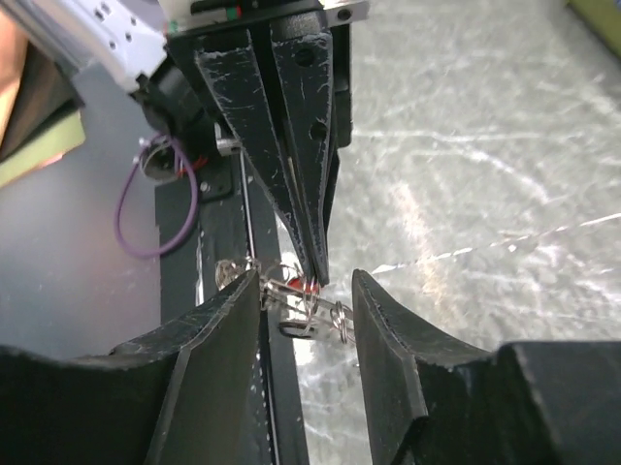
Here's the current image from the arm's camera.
Of the pair the black rail at (215, 237) and the spot at pixel (492, 263), the one farther out is the black rail at (215, 237).
The camera is separated from the spot at pixel (113, 72) by 40.6 cm.
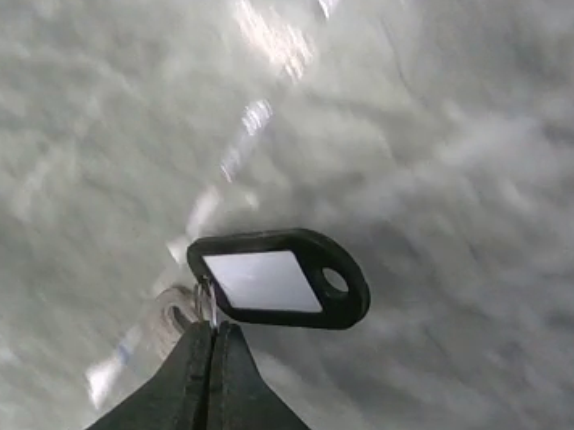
Of the pair the spot at pixel (207, 134) and the pale silvery key at (173, 306), the one farther out is the pale silvery key at (173, 306).
The camera is separated from the spot at pixel (439, 329) by 13.9 cm.
